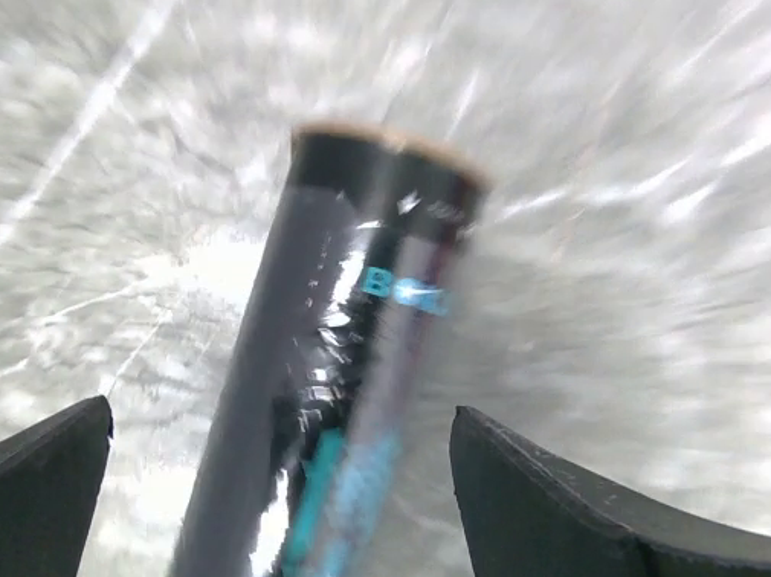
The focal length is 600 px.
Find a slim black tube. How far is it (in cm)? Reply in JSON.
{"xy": [377, 209], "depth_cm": 17.8}
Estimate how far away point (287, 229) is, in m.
0.20
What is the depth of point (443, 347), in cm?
24.2
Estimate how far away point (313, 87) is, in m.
0.24
